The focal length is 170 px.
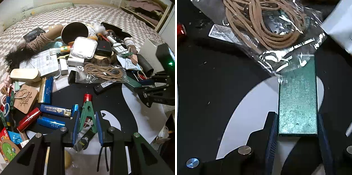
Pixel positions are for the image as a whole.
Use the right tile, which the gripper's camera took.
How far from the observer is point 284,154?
134mm

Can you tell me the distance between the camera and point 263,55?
138 millimetres

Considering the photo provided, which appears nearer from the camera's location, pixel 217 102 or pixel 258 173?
pixel 258 173

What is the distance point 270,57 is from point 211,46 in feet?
0.208

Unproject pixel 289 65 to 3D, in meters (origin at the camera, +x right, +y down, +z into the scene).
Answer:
(0.020, -0.017, 0.135)

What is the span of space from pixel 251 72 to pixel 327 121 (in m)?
0.078

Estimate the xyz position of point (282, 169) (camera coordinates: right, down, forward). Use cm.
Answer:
(1.2, 6.8, 13.2)

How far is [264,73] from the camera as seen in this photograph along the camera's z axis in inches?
5.80

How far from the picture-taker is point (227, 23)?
14.7 cm

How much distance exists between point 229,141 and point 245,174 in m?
0.075

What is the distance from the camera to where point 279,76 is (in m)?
0.137

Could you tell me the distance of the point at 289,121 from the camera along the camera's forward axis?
0.120m

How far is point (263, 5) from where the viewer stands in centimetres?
13.8

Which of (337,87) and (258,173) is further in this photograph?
(337,87)

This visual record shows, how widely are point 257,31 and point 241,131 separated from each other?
3.28 inches

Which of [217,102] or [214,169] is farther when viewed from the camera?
[217,102]

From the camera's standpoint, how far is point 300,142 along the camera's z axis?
13.4 cm
